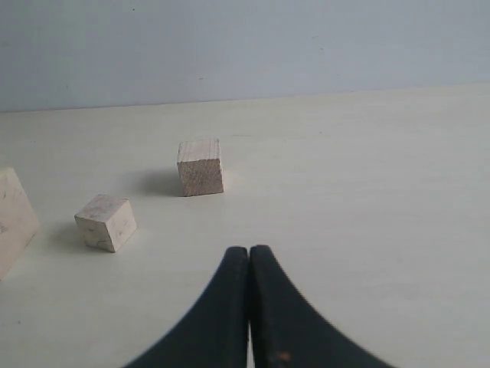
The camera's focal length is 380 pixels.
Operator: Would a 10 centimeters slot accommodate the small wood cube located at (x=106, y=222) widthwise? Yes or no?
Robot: Yes
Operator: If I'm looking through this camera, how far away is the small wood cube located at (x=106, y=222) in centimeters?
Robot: 36.4
